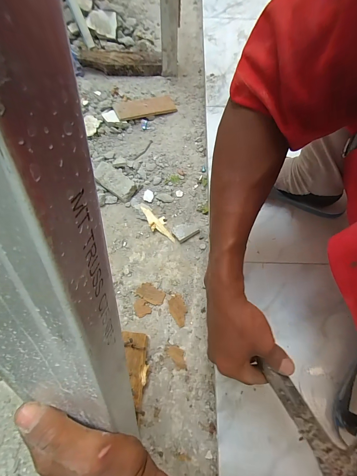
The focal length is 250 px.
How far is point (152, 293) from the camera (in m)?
0.434
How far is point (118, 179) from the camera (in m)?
0.514
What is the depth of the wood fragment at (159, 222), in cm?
49.5
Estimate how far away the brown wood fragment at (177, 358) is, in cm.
39.6
